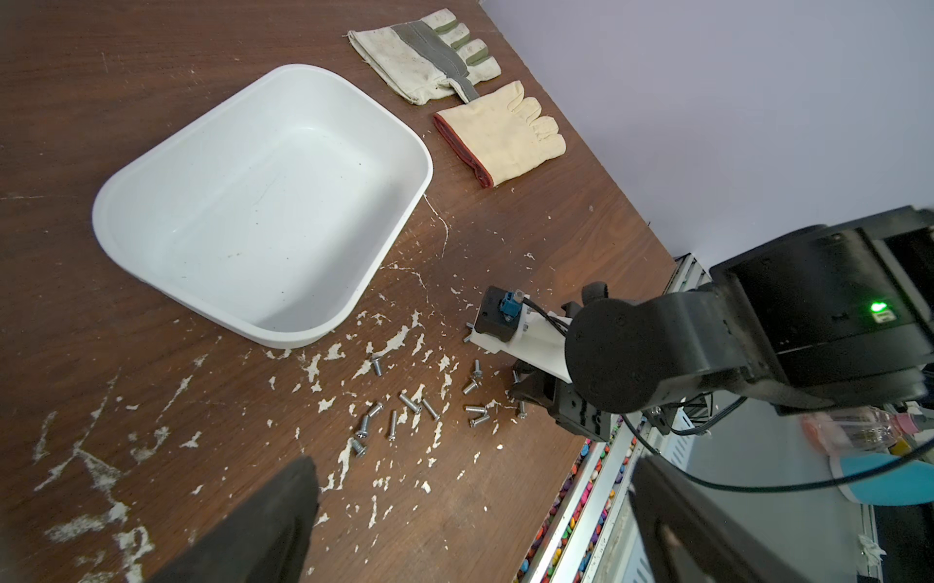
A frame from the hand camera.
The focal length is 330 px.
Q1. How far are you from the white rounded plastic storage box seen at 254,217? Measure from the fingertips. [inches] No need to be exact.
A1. 12

